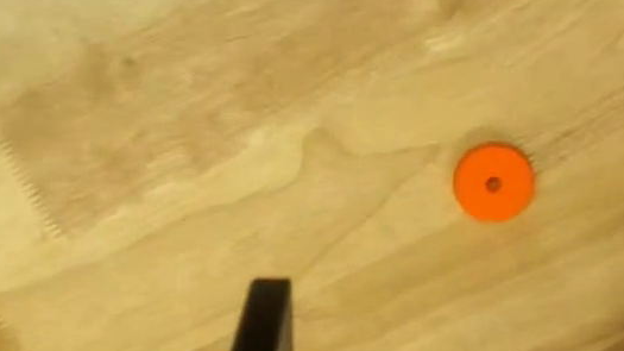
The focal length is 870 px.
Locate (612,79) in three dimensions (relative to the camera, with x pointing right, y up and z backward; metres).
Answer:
(0.141, 0.045, -0.402)

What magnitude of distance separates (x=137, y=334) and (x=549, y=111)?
23.1 cm

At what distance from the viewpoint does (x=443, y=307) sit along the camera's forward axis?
1.406 feet

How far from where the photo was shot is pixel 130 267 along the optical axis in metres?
0.435

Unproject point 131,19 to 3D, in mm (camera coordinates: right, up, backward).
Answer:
(-83, 72, -413)

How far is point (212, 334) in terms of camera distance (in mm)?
439

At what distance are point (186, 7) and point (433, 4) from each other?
114 millimetres

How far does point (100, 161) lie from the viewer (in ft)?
1.398

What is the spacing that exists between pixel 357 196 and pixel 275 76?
0.227 ft

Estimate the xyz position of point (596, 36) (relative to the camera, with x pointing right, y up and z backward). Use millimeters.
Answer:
(132, 64, -400)

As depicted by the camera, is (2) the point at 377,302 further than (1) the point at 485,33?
Yes

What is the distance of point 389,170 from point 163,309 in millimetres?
133

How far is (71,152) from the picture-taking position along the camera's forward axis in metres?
0.426

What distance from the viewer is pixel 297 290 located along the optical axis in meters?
0.432

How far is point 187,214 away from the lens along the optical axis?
16.87 inches

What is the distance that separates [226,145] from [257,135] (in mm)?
16

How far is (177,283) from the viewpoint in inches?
17.13

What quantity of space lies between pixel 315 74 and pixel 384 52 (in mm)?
34

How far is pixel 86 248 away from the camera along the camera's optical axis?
0.435 meters
